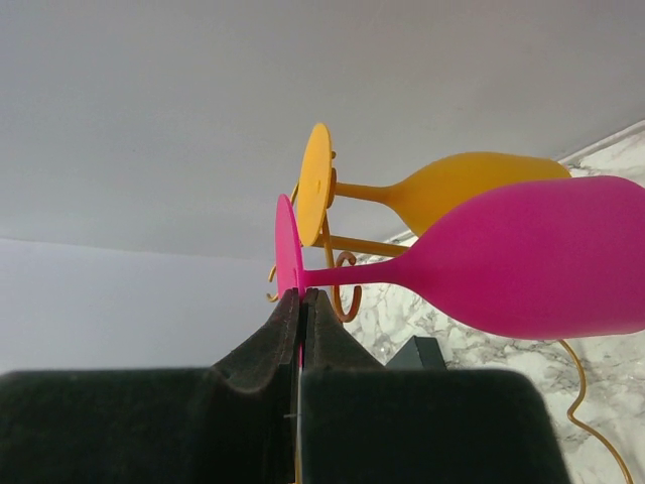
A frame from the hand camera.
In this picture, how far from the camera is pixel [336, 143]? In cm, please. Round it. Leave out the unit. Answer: 48
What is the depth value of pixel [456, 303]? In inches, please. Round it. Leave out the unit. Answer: 6
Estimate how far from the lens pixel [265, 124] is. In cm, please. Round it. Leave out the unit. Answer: 45
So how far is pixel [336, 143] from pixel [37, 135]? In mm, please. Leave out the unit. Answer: 376
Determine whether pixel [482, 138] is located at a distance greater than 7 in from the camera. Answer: yep
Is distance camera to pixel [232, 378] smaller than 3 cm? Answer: nope
